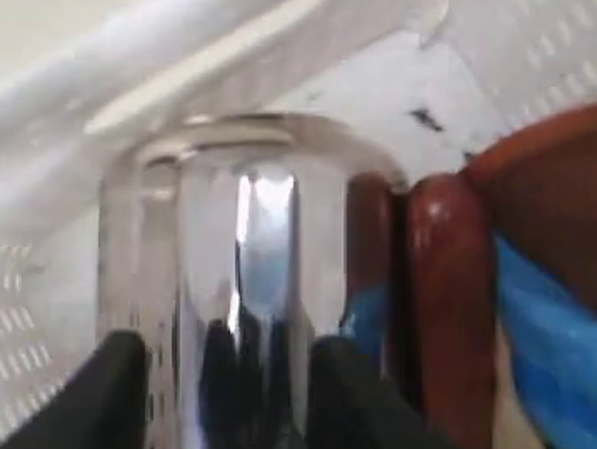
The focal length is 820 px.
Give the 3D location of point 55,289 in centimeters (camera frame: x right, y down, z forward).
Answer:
(-6.1, 1.7, 20.3)

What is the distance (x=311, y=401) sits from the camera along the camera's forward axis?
0.383ft

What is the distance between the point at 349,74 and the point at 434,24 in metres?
0.025

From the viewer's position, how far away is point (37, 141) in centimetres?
14.6

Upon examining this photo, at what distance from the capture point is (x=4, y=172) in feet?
0.491

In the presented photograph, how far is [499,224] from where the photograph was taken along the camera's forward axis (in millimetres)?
150

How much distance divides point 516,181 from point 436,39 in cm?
7.6

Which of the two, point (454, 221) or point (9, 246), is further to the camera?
point (9, 246)

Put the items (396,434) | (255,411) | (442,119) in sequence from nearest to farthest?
(396,434) < (255,411) < (442,119)

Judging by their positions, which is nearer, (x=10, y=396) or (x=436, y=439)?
(x=436, y=439)

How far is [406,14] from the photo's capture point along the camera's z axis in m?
0.208

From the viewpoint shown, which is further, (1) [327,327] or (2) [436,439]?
(1) [327,327]

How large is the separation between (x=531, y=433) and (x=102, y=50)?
96 millimetres

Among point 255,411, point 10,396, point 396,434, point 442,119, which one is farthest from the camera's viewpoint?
point 442,119

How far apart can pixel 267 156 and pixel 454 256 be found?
0.122 feet

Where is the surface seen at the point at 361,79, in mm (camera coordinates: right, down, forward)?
(16, -38, 216)

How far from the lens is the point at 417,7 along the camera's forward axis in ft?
0.668

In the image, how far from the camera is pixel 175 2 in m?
0.130

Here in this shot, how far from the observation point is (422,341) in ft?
0.478

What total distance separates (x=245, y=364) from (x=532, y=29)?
98mm

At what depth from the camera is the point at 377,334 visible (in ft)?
0.458

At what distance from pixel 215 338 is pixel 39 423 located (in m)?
0.044

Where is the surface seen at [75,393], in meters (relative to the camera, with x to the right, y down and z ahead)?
(-0.026, 0.019, 0.093)
